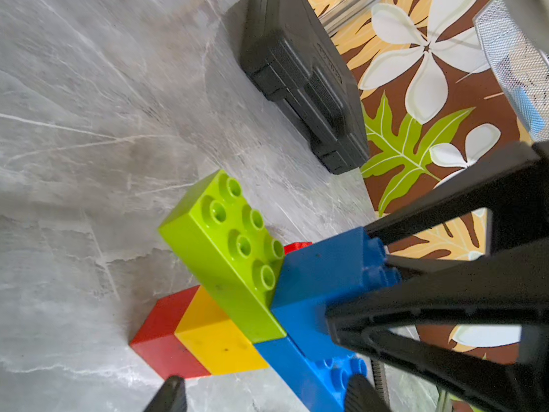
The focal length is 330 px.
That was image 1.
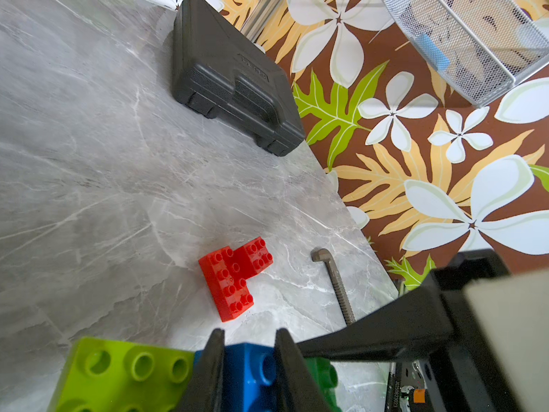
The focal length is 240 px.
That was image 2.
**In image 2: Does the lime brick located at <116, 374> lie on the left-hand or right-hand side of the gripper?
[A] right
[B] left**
[B] left

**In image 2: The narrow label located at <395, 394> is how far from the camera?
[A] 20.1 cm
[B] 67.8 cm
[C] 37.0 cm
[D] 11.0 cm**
[C] 37.0 cm

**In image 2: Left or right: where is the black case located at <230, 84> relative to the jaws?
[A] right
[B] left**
[B] left

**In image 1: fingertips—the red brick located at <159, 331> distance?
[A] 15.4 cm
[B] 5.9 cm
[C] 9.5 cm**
[C] 9.5 cm

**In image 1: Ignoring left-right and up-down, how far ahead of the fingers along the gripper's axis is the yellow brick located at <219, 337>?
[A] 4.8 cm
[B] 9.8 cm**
[A] 4.8 cm

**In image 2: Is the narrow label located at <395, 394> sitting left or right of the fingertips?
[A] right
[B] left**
[A] right

